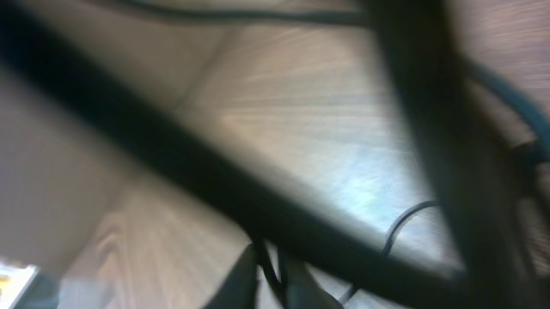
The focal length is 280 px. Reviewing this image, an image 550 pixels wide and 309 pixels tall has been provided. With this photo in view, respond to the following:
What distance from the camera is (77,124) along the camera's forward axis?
62.4 centimetres

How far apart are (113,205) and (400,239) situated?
68.7cm

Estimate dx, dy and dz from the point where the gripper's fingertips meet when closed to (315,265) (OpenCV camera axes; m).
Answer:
(0.034, 0.052, 0.120)

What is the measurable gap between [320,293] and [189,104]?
66.2 centimetres

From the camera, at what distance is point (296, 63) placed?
1.338ft

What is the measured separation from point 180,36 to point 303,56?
0.438m

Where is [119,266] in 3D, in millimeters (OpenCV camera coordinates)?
(-261, 192, 471)

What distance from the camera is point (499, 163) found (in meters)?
0.164

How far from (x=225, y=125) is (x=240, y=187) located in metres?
0.162

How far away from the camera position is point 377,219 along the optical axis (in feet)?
0.657

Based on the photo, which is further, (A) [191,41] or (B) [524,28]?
(A) [191,41]

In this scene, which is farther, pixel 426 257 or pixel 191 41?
pixel 191 41

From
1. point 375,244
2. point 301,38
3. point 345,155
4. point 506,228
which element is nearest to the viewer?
point 506,228

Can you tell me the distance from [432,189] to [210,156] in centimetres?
32.5

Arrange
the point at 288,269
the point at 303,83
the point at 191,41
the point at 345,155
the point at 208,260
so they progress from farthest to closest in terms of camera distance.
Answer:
the point at 191,41
the point at 303,83
the point at 208,260
the point at 345,155
the point at 288,269

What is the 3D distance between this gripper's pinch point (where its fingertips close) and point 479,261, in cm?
12.5

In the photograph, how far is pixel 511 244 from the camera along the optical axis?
142mm

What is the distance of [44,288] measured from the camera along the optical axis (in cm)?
178.0

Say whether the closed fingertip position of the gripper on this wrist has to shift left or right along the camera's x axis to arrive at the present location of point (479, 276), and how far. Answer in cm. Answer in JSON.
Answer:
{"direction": "right", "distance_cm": 10.9}

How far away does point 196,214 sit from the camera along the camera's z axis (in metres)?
0.383

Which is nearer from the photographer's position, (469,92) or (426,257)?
(426,257)

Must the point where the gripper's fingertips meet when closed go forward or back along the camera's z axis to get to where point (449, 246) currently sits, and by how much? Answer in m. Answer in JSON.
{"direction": "forward", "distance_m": 0.066}

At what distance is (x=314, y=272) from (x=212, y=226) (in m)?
0.165

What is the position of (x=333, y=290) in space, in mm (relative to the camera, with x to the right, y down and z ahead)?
(43, 96, 194)

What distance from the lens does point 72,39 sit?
593mm

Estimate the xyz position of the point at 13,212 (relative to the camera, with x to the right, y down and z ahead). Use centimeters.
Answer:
(-56.3, 12.8, 60.0)

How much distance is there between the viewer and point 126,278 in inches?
16.92
